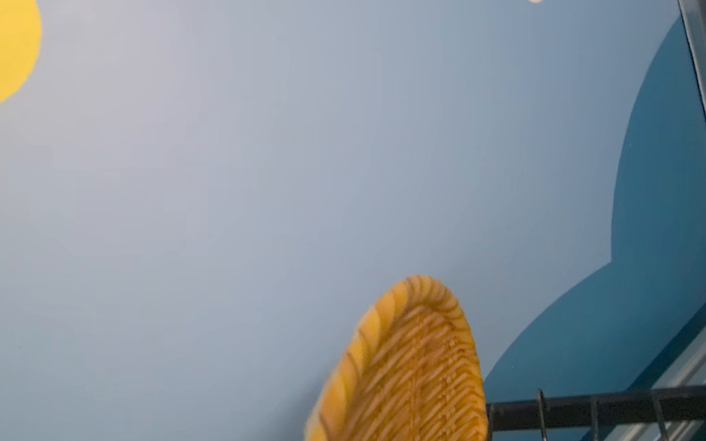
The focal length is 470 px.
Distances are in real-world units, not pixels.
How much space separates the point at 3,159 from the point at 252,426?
0.184 metres

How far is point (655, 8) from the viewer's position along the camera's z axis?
16.40 inches

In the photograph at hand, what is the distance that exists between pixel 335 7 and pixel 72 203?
0.581ft

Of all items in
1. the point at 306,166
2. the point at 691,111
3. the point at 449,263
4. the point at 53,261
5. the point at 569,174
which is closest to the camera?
the point at 53,261

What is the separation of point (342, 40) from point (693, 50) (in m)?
0.346

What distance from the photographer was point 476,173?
0.338 metres

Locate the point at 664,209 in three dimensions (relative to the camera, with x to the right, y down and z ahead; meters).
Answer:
(0.283, -0.007, 0.441)

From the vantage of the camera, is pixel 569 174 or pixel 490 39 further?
pixel 569 174

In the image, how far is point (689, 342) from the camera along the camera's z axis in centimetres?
44.8

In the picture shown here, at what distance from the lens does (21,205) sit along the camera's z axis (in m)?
0.214

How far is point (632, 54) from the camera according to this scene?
0.408m

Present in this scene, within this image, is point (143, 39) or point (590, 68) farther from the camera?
point (590, 68)

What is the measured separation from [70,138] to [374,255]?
0.181 m

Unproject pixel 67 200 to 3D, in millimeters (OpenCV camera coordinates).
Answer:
(-140, -9, 223)

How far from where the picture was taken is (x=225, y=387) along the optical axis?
0.860 ft

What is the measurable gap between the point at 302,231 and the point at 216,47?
4.18 inches

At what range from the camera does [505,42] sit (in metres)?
0.344

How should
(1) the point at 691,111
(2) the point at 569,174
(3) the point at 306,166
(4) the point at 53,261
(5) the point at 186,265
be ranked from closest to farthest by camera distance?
(4) the point at 53,261 < (5) the point at 186,265 < (3) the point at 306,166 < (2) the point at 569,174 < (1) the point at 691,111

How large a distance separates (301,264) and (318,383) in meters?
0.072

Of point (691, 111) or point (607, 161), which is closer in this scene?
point (607, 161)

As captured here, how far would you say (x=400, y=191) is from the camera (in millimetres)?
310

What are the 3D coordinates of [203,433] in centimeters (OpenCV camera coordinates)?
(-8.6, 11.5, 25.7)

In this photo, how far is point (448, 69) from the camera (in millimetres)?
322
